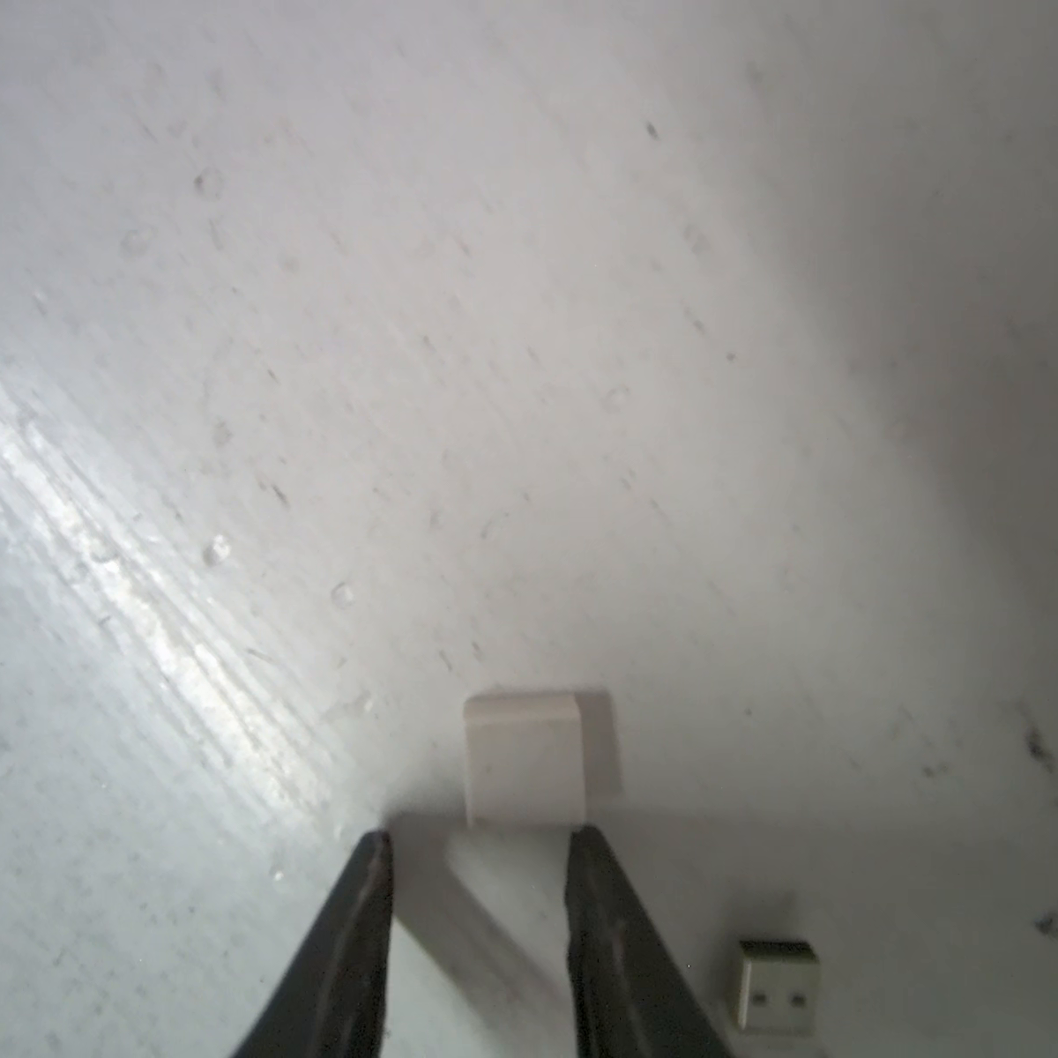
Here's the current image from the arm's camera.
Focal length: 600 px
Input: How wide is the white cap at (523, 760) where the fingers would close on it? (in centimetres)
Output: I'd estimate 1.8 centimetres.
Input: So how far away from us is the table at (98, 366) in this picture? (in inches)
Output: 3.4 inches or so.
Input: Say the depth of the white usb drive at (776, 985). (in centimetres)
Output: The depth is 9.4 centimetres.
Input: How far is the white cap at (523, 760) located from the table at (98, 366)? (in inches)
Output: About 3.2 inches apart.
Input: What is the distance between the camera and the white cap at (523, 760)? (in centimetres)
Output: The camera is 9.1 centimetres from the white cap at (523, 760).
